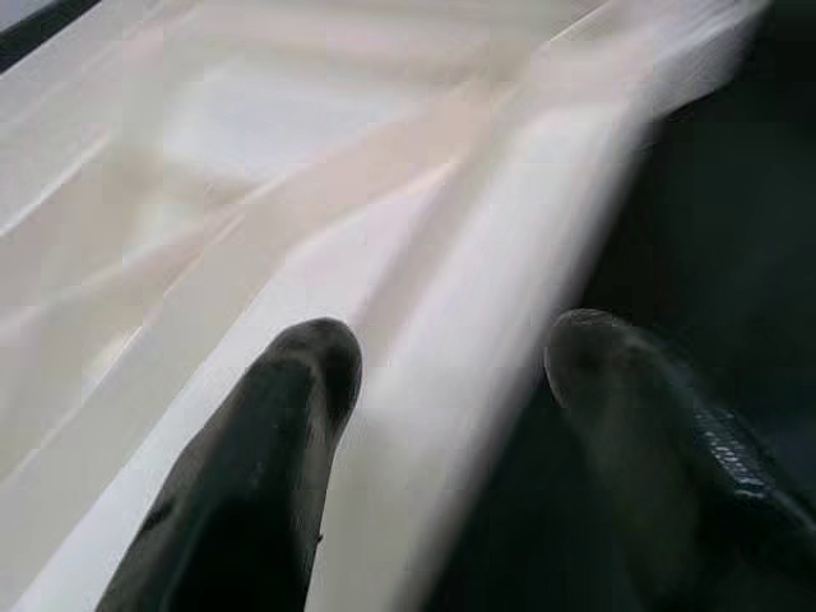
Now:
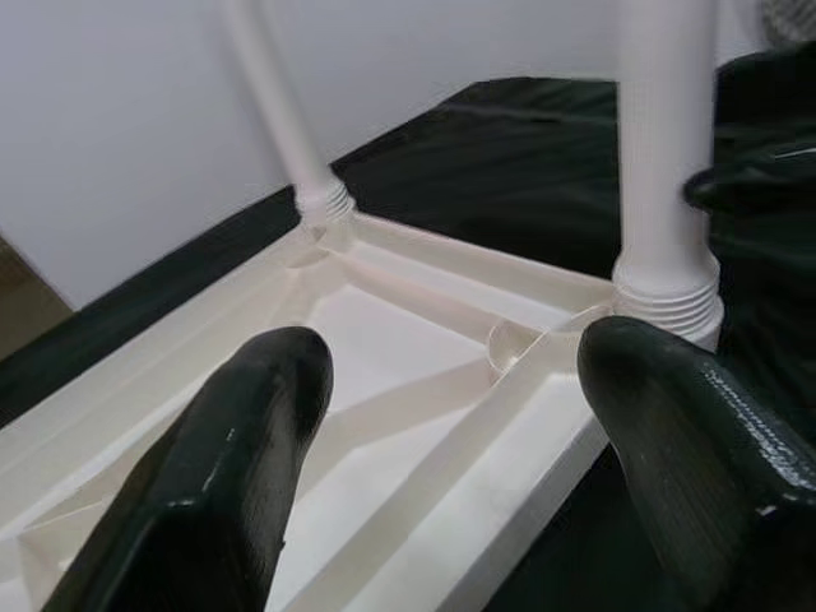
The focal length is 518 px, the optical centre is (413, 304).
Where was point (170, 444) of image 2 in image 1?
on the gripper
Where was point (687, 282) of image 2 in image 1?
out of view
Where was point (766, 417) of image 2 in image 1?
on the gripper
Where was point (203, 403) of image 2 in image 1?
on the gripper
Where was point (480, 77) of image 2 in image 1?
out of view
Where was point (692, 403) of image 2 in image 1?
on the gripper
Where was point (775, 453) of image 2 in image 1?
on the gripper
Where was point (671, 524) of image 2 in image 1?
on the gripper
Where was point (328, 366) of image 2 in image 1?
on the gripper
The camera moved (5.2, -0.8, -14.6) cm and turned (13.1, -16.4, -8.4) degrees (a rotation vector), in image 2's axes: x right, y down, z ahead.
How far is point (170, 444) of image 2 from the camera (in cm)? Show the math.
In image 1: it moves with the camera, so can't triangulate
Estimated depth ≈ 6.2 cm
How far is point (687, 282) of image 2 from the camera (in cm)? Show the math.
In image 1: out of view, so can't triangulate
Estimated depth ≈ 22.2 cm
